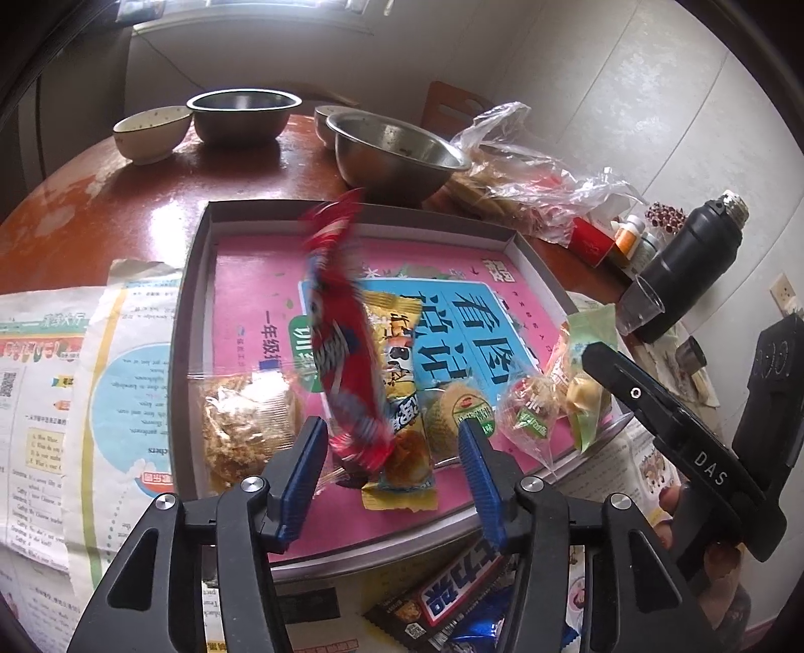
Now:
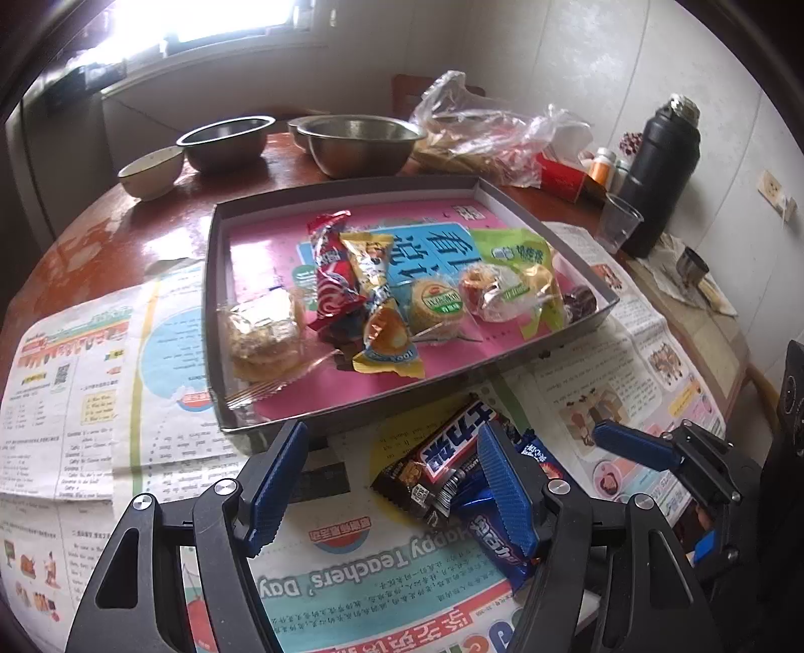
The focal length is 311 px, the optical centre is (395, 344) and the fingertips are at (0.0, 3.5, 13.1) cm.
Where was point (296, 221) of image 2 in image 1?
[303, 242]
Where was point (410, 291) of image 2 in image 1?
[438, 398]
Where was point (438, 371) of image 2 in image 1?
[452, 503]
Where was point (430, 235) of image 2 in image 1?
[457, 298]
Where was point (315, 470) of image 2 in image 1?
[302, 594]
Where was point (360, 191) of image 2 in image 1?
[384, 220]
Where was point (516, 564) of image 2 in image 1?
out of view
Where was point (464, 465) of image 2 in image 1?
[464, 609]
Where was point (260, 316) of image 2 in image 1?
[246, 416]
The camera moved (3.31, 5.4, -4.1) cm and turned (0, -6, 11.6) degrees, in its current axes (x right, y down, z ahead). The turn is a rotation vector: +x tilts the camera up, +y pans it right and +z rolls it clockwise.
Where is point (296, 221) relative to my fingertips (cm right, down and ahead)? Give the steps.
Match in image 1: (303, 242)
Lens distortion: too large to triangulate
Depth by eye ≈ 26.7 cm
Right of the camera ≈ -9.4 cm
Down from the camera ≈ -11.6 cm
From the fingertips = (right, down, depth) - fingertips = (-9.4, -11.6, 26.7) - (0.0, 3.5, 13.1) = (-9.4, -15.1, 13.6) cm
Between the fingers? no
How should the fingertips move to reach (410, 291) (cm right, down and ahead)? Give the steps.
Match in image 1: (438, 398)
Lens distortion: small
Without the rotation = (438, 398) rotated by (0, 6, -11.6) degrees = (482, 386)
Parallax in y = 386 - 291 = 95 px
Pixels from centre = 386 - 344 = 42 px
Depth = (focal length × move down - pixels from centre × move ahead) / parallax = (311 × 5.4 - 42 × (-4.1)) / 95 = (1679.4 - (-172.2)) / 95 = 1851.6 / 95 = 19.5 cm
Right of the camera = (x - centre x) × depth / focal length = (410 - 395) × 19.5 / 311 = 0.9 cm
Down from the camera = (y - centre y) × depth / focal length = (291 - 344) × 19.5 / 311 = -3.3 cm
From the fingertips = (right, down, depth) - fingertips = (0.9, -3.3, 19.5) - (0.0, 3.5, 13.1) = (0.9, -6.8, 6.4) cm
Between the fingers? no
